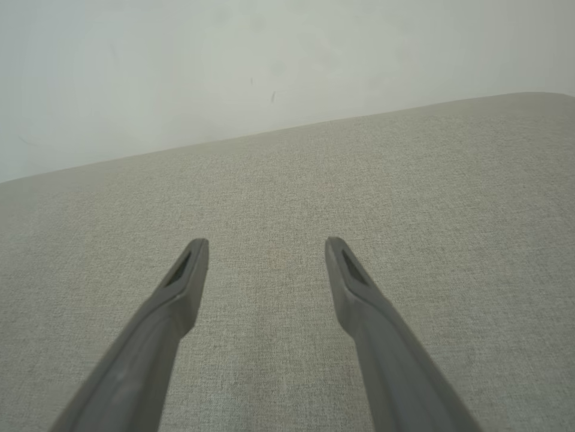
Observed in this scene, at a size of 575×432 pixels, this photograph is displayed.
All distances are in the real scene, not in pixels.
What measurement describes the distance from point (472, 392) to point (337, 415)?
0.234ft

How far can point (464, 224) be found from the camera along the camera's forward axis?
0.736ft

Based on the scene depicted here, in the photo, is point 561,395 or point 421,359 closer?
point 421,359

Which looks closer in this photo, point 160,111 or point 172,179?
point 172,179

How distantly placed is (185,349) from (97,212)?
0.210 meters

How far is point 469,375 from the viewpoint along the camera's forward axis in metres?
0.157

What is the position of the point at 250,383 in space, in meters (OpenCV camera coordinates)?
(-0.022, 0.098, 0.170)

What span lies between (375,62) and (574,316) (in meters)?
0.460

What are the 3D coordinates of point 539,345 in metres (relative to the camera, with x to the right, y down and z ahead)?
(0.139, 0.071, 0.161)

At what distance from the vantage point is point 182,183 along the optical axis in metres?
0.328

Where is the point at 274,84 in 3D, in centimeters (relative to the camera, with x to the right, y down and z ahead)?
(-2.5, -23.7, 52.6)

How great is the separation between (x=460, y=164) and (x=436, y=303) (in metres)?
0.155

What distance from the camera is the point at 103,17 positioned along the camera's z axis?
1.504 ft

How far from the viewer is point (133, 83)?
1.723 ft

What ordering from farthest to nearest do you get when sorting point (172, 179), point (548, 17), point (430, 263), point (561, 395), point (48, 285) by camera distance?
point (548, 17)
point (172, 179)
point (48, 285)
point (430, 263)
point (561, 395)

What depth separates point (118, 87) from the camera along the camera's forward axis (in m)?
0.531

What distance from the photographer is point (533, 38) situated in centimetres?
46.7

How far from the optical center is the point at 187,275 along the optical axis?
3.33 inches

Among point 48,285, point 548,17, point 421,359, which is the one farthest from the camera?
point 548,17

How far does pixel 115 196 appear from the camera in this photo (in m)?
0.332

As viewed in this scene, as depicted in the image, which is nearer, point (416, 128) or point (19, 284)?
point (19, 284)

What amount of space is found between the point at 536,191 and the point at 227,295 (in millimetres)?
259

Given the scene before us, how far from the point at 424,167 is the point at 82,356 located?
0.319 meters
